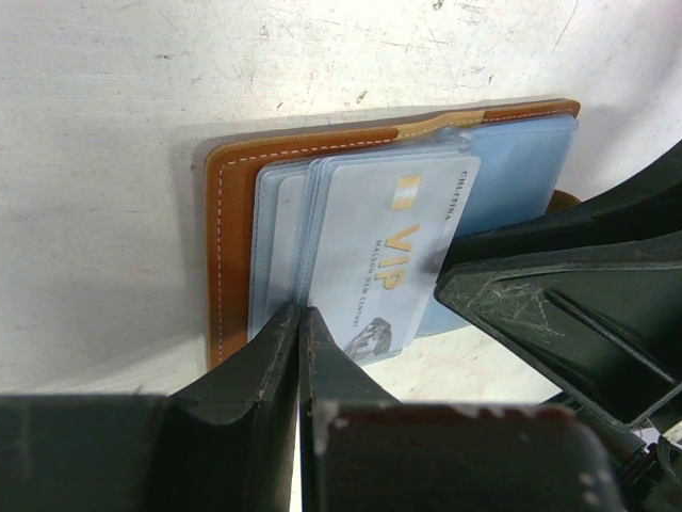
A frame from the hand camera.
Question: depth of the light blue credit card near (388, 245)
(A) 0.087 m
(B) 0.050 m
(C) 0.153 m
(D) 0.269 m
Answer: C

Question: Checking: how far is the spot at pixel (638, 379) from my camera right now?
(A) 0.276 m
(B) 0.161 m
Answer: B

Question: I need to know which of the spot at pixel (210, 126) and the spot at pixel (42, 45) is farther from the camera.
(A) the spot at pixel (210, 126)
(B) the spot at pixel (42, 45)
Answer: A

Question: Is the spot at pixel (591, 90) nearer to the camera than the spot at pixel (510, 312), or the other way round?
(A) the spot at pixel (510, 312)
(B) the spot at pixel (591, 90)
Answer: A

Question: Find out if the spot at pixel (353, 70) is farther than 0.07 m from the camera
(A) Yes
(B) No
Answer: A

